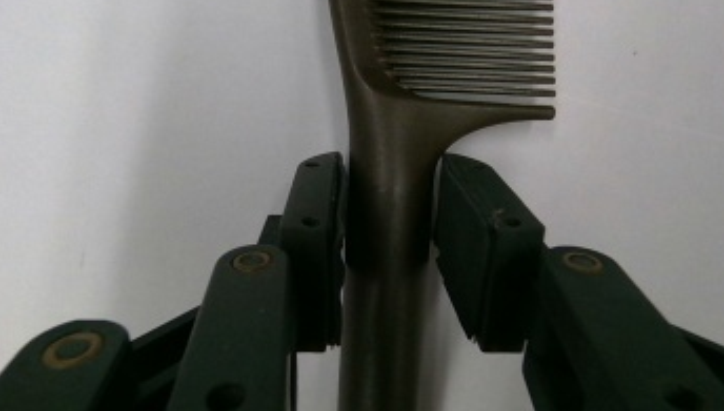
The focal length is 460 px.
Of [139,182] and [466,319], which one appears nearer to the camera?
[466,319]

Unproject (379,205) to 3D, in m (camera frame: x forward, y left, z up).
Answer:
(0.089, -0.003, 0.000)

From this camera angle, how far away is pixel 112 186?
0.113 m

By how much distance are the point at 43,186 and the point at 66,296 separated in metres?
0.029

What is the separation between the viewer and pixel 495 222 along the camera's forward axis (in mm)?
72

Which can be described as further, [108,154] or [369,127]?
[108,154]

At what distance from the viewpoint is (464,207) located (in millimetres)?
80

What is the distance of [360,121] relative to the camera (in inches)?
3.51

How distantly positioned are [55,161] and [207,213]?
1.59 inches

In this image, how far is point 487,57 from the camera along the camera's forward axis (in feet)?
0.315

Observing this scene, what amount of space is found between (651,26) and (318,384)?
0.384 ft

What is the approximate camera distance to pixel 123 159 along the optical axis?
4.40 inches

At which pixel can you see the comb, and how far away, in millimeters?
(409,98), 88 millimeters

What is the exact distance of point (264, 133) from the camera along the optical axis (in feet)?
0.359

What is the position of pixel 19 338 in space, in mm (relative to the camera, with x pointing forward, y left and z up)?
(120, 90, -35)

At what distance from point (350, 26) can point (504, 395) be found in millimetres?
96

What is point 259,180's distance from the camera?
0.111 metres
